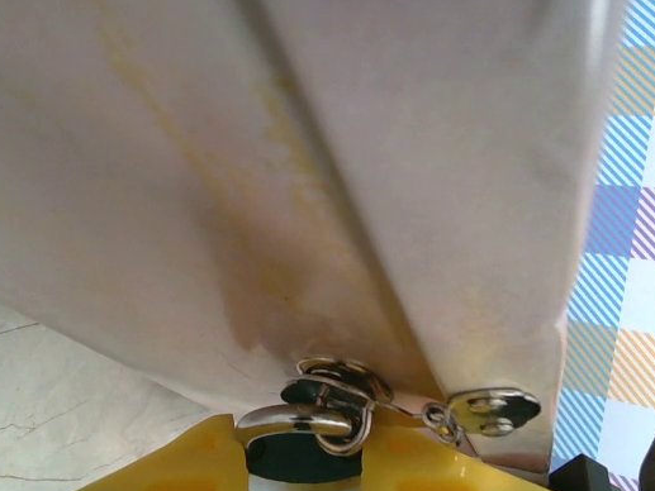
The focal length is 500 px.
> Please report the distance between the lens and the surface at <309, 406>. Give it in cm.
7.4 cm.
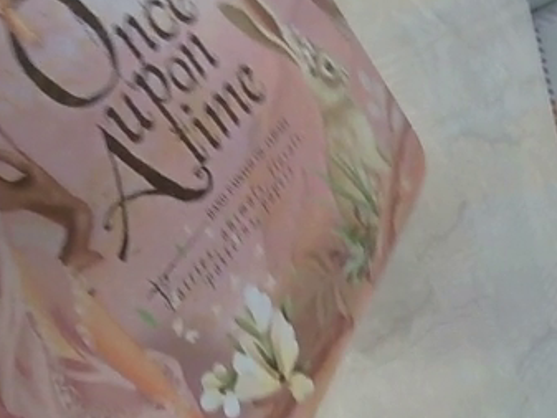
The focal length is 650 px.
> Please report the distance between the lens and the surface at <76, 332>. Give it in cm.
12.4 cm.
